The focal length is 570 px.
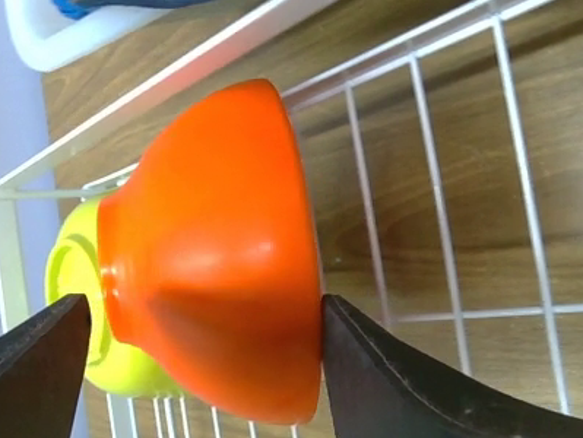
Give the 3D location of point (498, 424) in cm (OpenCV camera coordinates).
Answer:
(2.5, 2.5, 7.0)

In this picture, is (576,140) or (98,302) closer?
(576,140)

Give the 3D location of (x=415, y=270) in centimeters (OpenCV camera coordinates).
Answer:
(5.1, 2.2, 24.3)

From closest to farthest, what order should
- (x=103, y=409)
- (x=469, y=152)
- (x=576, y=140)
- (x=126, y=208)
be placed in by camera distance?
(x=126, y=208) < (x=576, y=140) < (x=469, y=152) < (x=103, y=409)

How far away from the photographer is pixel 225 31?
0.495 ft

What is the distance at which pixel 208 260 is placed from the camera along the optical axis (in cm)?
14.3

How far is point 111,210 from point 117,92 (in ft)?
0.81

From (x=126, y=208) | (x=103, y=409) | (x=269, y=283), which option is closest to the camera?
(x=269, y=283)

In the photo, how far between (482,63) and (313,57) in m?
0.08

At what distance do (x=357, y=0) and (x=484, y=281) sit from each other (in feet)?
0.42

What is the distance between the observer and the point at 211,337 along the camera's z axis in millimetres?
147

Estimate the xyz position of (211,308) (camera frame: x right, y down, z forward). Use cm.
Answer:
(-2.1, 2.3, 14.4)

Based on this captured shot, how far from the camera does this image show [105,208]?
0.570 feet

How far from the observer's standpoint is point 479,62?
8.64 inches

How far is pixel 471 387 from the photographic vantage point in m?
0.09

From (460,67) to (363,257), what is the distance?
88mm

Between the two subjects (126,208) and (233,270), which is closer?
(233,270)

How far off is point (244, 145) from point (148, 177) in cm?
3.2

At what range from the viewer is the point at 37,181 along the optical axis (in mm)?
504

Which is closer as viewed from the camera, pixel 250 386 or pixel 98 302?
pixel 250 386

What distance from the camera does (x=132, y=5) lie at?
6.61 inches

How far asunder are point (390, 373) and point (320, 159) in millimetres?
187

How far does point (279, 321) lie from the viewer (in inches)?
5.56
